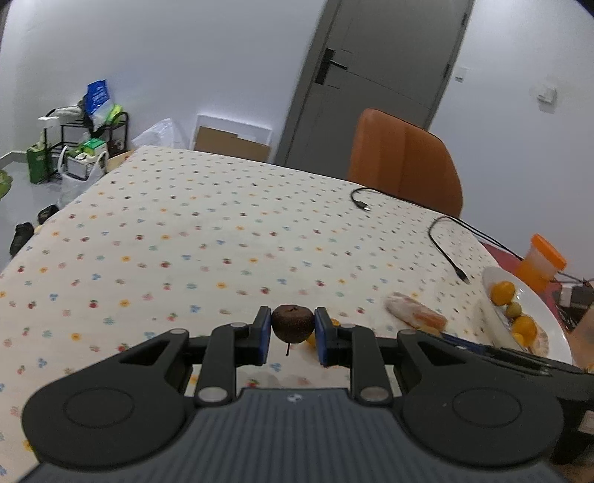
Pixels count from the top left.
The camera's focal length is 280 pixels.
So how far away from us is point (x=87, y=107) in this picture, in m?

1.099

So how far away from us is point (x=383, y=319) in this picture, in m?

0.245

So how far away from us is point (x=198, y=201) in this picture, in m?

0.313

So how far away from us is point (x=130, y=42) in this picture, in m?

1.092

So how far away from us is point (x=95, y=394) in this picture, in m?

0.049

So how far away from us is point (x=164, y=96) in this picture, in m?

1.344

